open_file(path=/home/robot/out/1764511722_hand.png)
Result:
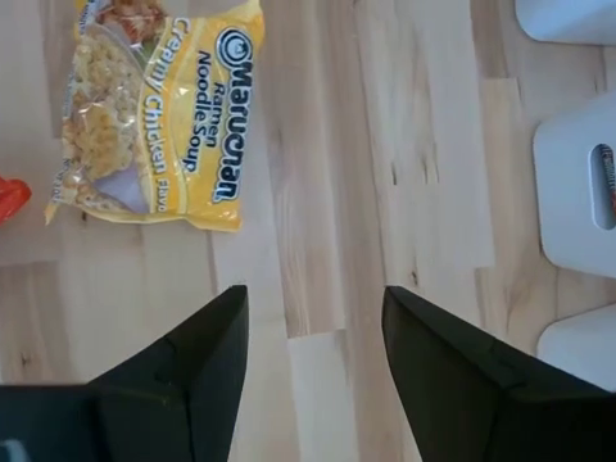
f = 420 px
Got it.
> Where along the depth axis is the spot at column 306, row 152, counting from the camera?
Approx. 293 mm
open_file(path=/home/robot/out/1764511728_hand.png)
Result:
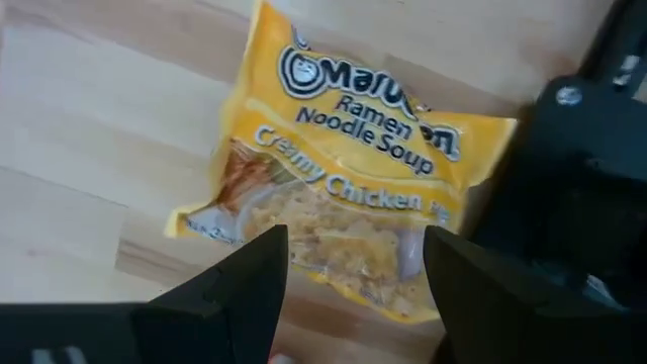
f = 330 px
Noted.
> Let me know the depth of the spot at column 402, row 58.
Approx. 167 mm
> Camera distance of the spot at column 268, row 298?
Approx. 82 mm
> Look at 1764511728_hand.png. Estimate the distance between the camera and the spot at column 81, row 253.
Approx. 205 mm
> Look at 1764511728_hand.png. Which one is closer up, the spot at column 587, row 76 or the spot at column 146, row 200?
The spot at column 587, row 76
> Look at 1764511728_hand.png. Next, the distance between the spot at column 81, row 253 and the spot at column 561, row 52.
Approx. 297 mm
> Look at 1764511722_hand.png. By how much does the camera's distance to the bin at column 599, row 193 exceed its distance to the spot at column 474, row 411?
Approx. 236 mm
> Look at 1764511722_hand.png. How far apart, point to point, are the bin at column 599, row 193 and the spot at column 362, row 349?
Approx. 199 mm
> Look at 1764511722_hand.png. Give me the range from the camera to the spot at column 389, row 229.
Approx. 310 mm
